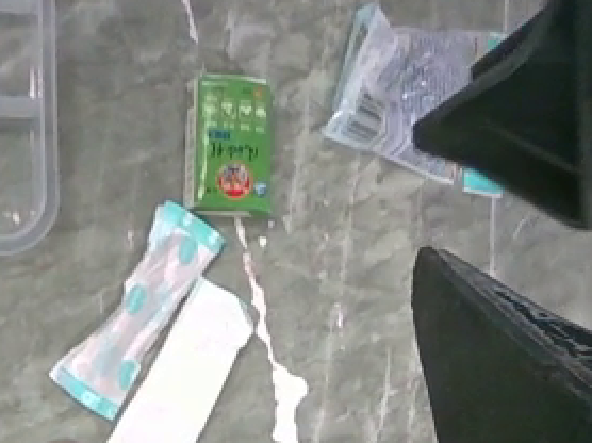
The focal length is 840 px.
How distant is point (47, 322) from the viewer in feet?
1.069

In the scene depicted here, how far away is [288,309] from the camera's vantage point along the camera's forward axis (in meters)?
0.368

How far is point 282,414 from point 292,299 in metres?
0.049

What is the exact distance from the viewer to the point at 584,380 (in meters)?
0.091

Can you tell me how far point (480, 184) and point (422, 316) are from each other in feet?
0.927

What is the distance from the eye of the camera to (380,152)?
39.2 cm

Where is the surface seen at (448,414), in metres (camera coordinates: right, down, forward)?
(0.023, 0.029, 0.131)

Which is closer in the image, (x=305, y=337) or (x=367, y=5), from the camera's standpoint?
(x=305, y=337)

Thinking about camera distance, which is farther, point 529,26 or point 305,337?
point 305,337

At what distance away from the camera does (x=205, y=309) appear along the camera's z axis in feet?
1.140

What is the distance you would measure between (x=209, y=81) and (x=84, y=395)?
13.6 cm

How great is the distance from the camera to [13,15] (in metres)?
0.333

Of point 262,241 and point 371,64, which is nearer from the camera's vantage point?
point 262,241

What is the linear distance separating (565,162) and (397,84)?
126mm

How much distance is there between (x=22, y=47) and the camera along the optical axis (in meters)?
0.333

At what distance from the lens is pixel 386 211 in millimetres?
394

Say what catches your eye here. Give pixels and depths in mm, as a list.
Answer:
- small green cardboard box [231, 141]: 344 mm
- white strip [179, 401]: 336 mm
- teal-patterned strip [139, 314]: 332 mm

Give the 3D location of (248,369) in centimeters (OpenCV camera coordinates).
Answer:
(-2.1, 6.2, 35.8)
